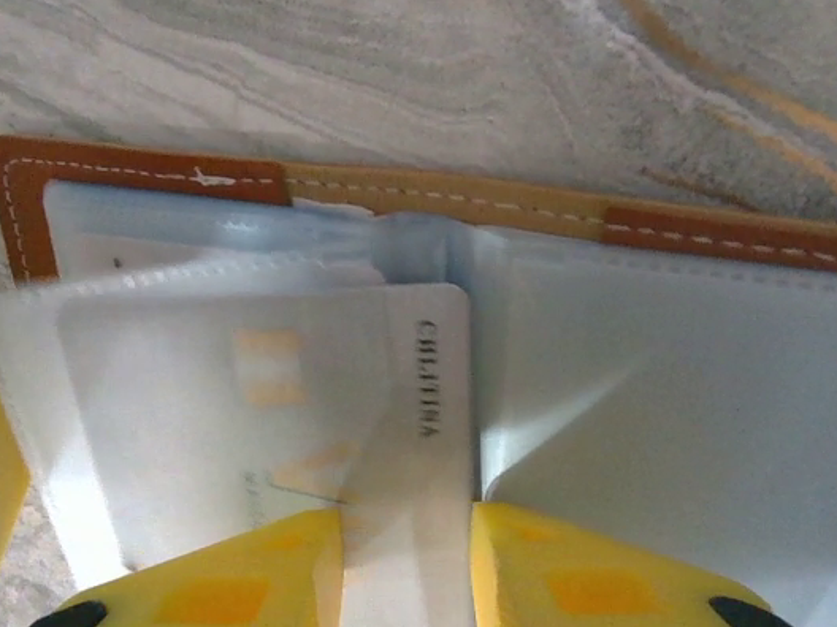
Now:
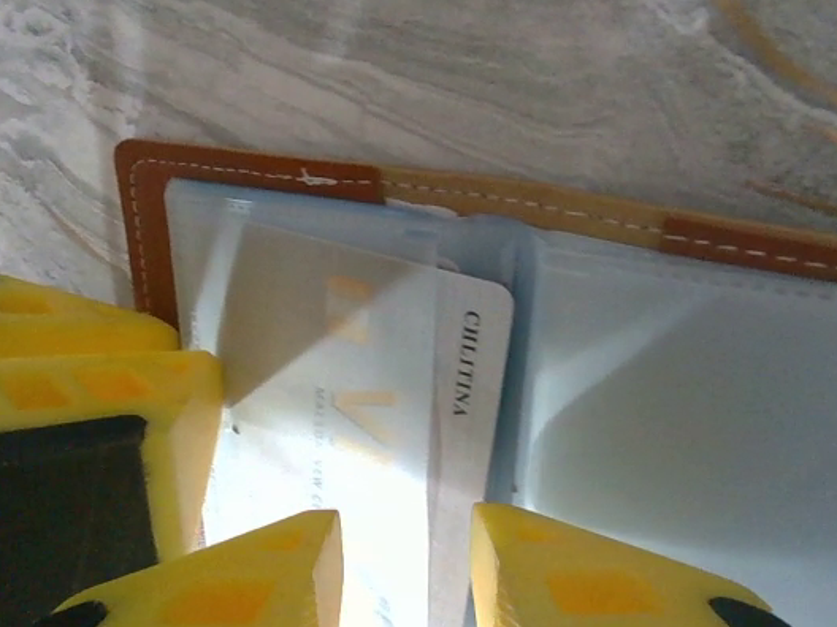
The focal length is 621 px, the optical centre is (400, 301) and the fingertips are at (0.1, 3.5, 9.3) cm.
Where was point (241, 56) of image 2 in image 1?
[98, 36]
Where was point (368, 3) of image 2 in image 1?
out of view
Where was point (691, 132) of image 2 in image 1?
[585, 116]
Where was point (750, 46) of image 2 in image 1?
[640, 24]
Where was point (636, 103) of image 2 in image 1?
[526, 86]
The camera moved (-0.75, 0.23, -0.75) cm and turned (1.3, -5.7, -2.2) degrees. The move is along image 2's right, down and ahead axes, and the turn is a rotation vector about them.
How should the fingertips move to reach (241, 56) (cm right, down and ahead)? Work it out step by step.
In image 1: (98, 36)
Lens distortion: small
Corrected for the turn = (98, 36) rotated by (-1.3, 5.7, 2.2) degrees = (183, 53)
Shift in x = 183 - 241 = -58 px
Pixels from centre = 183 - 400 = -217 px
Depth = (focal length * move right - pixels from centre * move ahead) / shift = (621 * (-0.75) - (-217) * (-0.75)) / (-58) = (-465.75 - 162.75) / (-58) = -628.5 / (-58) = 10.8 cm
Right of the camera = (x - centre x) * depth / focal length = (241 - 400) * 10.8 / 621 = -2.8 cm
Down from the camera = (y - centre y) * depth / focal length = (56 - 301) * 10.8 / 621 = -4.3 cm
Offset = (right, down, depth) - fingertips = (-2.8, -4.3, 10.8) - (0.1, 3.5, 9.3) = (-2.9, -7.8, 1.5) cm
Would the fingertips close on that exact spot? no
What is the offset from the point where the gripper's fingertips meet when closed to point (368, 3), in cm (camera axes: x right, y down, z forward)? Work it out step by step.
In image 1: out of view, so can't triangulate
Depth ≈ 9.3 cm
Right of the camera = (x - centre x) * depth / focal length = (368 - 400) * 9.3 / 621 = -0.5 cm
Down from the camera = (y - centre y) * depth / focal length = (3 - 301) * 9.3 / 621 = -4.5 cm
Offset = (right, down, depth) - fingertips = (-0.5, -4.5, 9.3) - (0.1, 3.5, 9.3) = (-0.6, -8.0, 0.0) cm
Would the fingertips close on that exact spot? no
